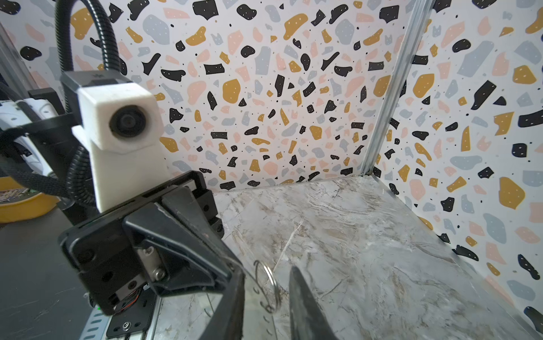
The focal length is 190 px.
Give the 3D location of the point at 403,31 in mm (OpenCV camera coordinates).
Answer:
(409, -386, 572)

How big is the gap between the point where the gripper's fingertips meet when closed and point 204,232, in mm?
48

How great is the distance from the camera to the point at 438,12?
1.683 feet

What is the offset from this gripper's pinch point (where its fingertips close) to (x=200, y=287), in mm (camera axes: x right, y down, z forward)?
(-42, 21, 28)

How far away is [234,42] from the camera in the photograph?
0.52 m

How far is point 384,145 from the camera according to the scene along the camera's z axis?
726 mm

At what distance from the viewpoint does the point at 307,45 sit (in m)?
0.55

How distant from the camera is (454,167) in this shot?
0.51 meters

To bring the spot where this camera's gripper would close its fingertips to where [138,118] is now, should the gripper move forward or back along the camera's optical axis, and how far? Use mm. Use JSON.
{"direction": "forward", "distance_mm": 18}

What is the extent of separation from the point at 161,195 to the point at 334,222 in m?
0.53

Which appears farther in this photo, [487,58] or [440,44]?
[440,44]

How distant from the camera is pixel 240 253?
48.5cm

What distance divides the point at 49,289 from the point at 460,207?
0.99 m

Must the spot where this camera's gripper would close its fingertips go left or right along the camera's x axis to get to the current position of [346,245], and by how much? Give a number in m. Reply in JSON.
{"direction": "right", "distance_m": 0.212}

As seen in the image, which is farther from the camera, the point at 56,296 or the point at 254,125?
the point at 254,125

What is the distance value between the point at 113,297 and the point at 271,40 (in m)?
0.59

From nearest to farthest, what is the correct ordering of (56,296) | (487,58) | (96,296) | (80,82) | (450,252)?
(80,82), (96,296), (56,296), (487,58), (450,252)

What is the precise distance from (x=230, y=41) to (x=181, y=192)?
0.50 metres

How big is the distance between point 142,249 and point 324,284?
1.367 ft

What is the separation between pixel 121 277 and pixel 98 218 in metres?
0.04

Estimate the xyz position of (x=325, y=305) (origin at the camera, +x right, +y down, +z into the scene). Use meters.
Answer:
(0.121, 0.267, 0.396)

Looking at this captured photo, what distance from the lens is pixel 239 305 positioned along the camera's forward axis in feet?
0.24

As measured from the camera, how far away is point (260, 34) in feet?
1.70

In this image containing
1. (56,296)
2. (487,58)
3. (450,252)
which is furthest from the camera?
(450,252)

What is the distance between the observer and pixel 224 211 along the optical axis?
59.6 centimetres

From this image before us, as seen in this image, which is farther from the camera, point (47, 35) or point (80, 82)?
point (47, 35)

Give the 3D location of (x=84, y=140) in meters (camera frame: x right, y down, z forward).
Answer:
(-0.111, -0.016, 0.115)
